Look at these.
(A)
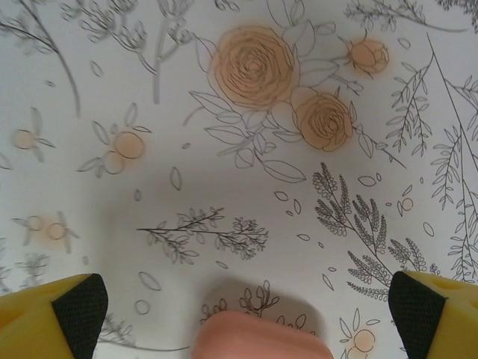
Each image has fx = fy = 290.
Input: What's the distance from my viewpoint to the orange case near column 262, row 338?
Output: 11.7 cm
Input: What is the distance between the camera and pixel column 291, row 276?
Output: 13.2 cm
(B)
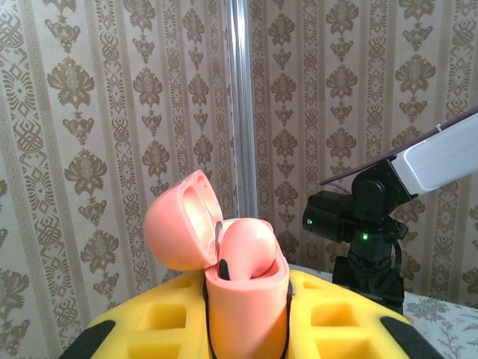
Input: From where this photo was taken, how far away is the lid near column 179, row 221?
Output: 6.3 cm
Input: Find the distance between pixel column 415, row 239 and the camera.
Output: 61.8 cm
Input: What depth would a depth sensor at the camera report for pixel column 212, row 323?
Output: 7.0 cm
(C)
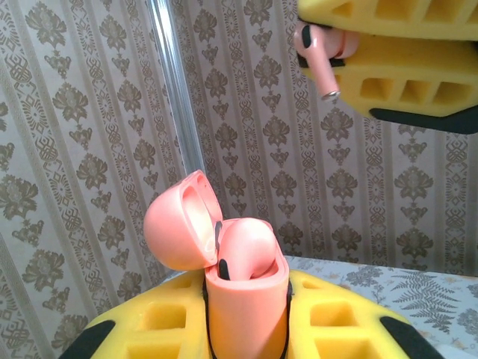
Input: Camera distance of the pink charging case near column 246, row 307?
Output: 6.4 cm
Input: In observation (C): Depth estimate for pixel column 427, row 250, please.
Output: 61.1 cm
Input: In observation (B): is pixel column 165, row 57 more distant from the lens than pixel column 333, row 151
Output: no
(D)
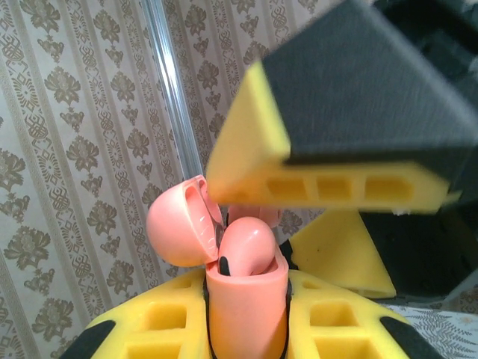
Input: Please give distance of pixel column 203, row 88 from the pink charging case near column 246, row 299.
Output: 75.3 cm
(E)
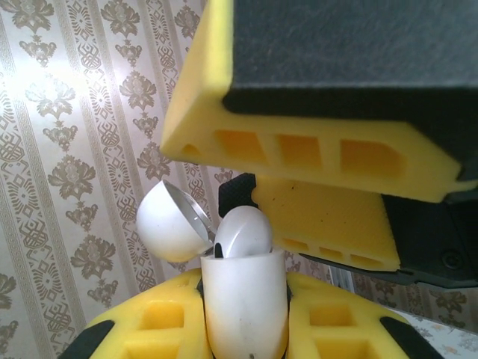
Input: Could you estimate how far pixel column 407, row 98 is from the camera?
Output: 3.1 cm
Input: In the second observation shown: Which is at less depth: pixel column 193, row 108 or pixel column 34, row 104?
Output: pixel column 34, row 104
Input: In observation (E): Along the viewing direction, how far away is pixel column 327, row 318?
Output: 7.0 cm
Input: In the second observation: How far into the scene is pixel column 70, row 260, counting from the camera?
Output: 44.8 cm
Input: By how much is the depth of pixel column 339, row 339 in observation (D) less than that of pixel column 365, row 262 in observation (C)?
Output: 63.0 cm
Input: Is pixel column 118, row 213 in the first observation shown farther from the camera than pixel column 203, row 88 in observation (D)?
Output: no
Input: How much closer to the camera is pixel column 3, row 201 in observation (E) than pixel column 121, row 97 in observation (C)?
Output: 22.2 cm
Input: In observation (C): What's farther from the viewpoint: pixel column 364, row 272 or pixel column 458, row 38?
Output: pixel column 364, row 272
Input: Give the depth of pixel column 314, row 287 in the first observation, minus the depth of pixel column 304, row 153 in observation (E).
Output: 7.9 cm
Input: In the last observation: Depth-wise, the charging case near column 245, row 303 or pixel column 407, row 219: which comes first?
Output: the charging case near column 245, row 303
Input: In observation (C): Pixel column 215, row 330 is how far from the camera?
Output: 6.3 cm
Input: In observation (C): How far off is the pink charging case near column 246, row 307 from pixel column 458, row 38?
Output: 9.3 cm
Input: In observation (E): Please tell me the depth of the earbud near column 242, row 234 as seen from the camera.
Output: 7.3 cm
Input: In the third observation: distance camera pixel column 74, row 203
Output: 55.0 cm
